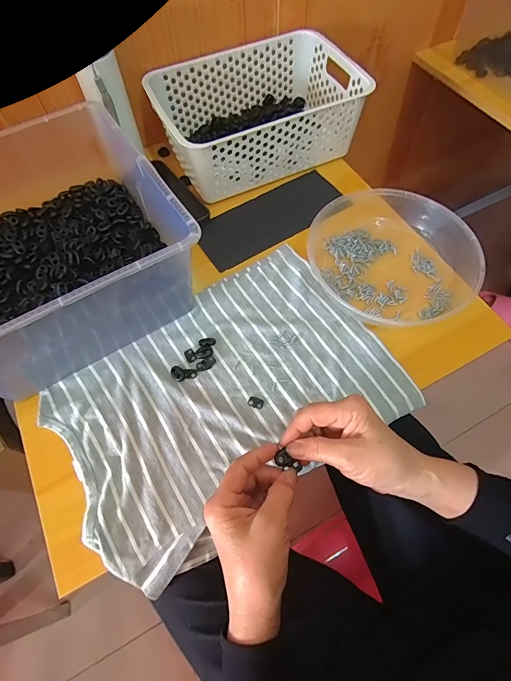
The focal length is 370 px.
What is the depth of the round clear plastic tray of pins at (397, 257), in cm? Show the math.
Opposite edges: (307, 257), (485, 257)
Physical size ≈ 24.8 cm
Size in the image = 485 - 307 = 178 px
Depth = focal length · physical size / size in the image = 370 · 24.8 / 178 = 51.6 cm
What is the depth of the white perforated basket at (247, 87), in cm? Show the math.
Opposite edges: (170, 148), (370, 76)
Physical size ≈ 34.9 cm
Size in the image = √((370 - 170)² + (148 - 76)²) = 213 px
Depth = focal length · physical size / size in the image = 370 · 34.9 / 213 = 60.6 cm
